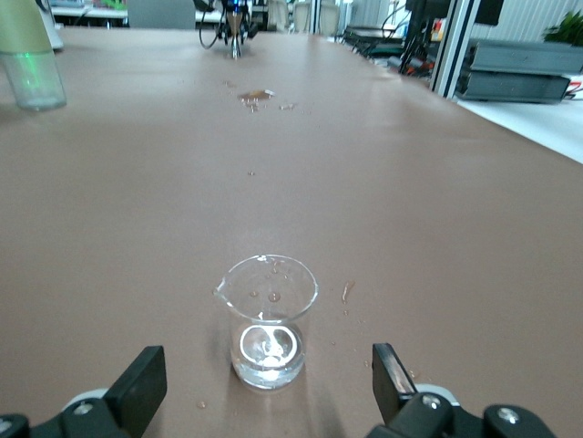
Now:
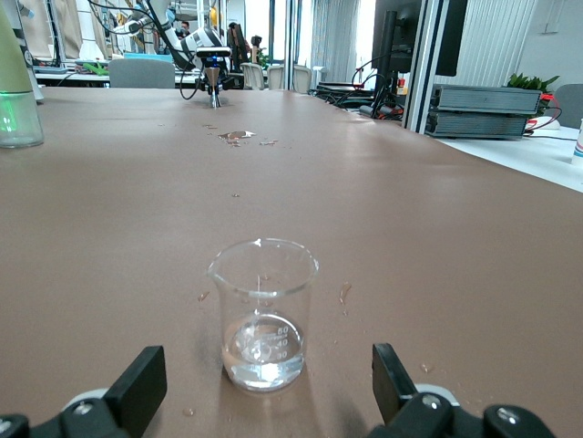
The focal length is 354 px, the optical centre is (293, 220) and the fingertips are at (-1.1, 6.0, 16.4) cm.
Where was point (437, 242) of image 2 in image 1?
[447, 234]
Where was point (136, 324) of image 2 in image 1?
[154, 315]
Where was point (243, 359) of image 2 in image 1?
[247, 361]
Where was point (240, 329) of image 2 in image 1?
[245, 334]
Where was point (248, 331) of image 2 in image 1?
[252, 335]
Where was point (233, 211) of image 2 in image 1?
[248, 192]
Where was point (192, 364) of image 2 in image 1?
[205, 358]
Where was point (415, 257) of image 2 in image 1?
[422, 252]
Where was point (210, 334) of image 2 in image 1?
[222, 329]
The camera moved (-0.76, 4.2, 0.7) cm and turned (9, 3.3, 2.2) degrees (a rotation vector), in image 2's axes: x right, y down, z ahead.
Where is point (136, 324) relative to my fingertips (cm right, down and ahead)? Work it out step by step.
Match in image 1: (154, 315)
Lens distortion: small
Corrected for the turn = (154, 315) rotated by (-9, -3.3, -2.2) degrees = (126, 387)
Shift in y = 387 − 324 = 63 px
Pixels from centre = 387 − 220 = 167 px
Depth = (focal length × move down − pixels from centre × move ahead) / shift = (354 × 4.2 − 167 × 0.7) / 63 = (1486.8 − 116.9) / 63 = 1369.9 / 63 = 21.7 cm
Right of the camera = (x − centre x) × depth / focal length = (136 − 293) × 21.7 / 354 = -9.6 cm
Down from the camera = (y − centre y) × depth / focal length = (324 − 220) × 21.7 / 354 = 6.4 cm
Offset = (right, down, depth) − fingertips = (-9.6, 6.4, 21.7) − (-1.1, 6.0, 16.4) = (-8.5, 0.4, 5.3) cm
Would closing now pinch that exact spot? no
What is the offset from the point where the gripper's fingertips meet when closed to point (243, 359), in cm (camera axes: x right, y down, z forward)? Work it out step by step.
Match in image 1: (247, 361)
Lens distortion: small
Corrected for the turn = (247, 361) rotated by (-9, -3.3, -2.2) degrees = (229, 434)
Shift in y = 434 − 359 = 75 px
Pixels from centre = 434 − 220 = 214 px
Depth = (focal length × move down − pixels from centre × move ahead) / shift = (354 × 4.2 − 214 × 0.7) / 75 = (1486.8 − 149.8) / 75 = 1337 / 75 = 17.8 cm
Right of the camera = (x − centre x) × depth / focal length = (243 − 293) × 17.8 / 354 = -2.5 cm
Down from the camera = (y − centre y) × depth / focal length = (359 − 220) × 17.8 / 354 = 7.0 cm
Offset = (right, down, depth) − fingertips = (-2.5, 7.0, 17.8) − (-1.1, 6.0, 16.4) = (-1.4, 1.0, 1.4) cm
Would closing now pinch that exact spot? maybe
